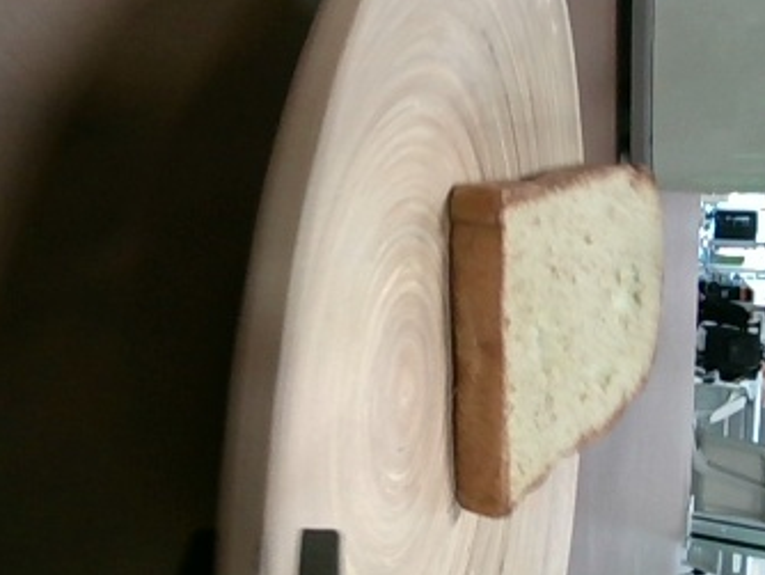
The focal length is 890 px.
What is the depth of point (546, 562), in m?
0.382
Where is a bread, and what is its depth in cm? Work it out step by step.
Position in the image: (560, 248)
Edges: (555, 170), (555, 463)
Apparent span = 463 − 170 = 293 px
Physical span ≈ 10.6 cm
Depth = focal length × physical span / apparent span = 890 × 10.6 / 293 = 32.2 cm
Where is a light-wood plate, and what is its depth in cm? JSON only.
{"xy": [438, 81], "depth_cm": 25.6}
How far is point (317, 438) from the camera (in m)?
0.212
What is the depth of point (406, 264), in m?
0.258
